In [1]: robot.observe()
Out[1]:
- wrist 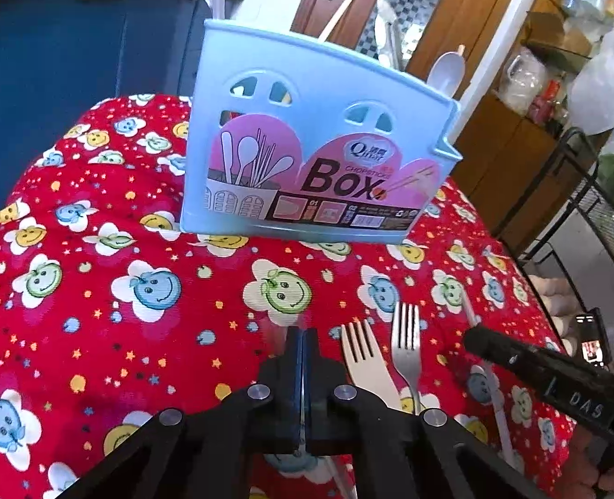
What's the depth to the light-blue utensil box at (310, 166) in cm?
15.7

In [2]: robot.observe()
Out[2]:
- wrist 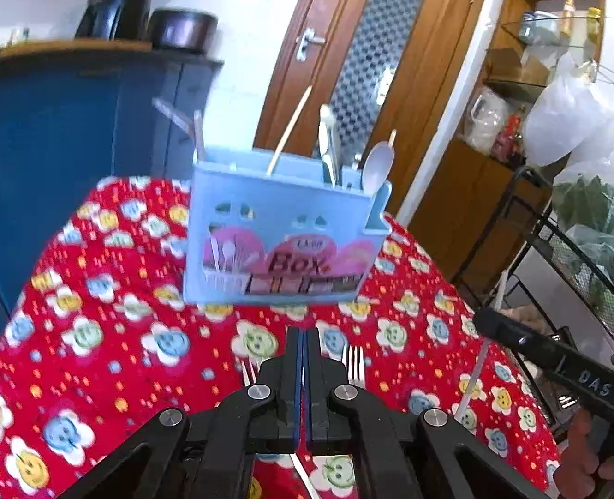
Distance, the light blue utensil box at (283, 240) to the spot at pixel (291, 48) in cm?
127.6

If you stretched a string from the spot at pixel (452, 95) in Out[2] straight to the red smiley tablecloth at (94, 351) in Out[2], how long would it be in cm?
164.0

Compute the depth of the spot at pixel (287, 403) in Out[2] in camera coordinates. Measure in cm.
7.3

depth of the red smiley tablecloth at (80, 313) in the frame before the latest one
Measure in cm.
11.0

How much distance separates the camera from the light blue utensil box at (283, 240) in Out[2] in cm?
22.9

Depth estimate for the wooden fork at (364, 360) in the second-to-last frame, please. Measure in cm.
15.2

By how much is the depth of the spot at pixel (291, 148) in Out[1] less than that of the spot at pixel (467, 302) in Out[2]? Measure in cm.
37.5

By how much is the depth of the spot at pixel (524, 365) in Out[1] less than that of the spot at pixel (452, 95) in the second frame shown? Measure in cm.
107.7

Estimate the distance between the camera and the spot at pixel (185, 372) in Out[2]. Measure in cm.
18.8

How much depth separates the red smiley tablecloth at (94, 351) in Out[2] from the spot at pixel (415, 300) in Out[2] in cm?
20.6

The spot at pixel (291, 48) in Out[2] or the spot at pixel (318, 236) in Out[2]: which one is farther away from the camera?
spot at pixel (291, 48) in Out[2]

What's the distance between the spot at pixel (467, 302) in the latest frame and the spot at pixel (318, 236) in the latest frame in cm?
45.0

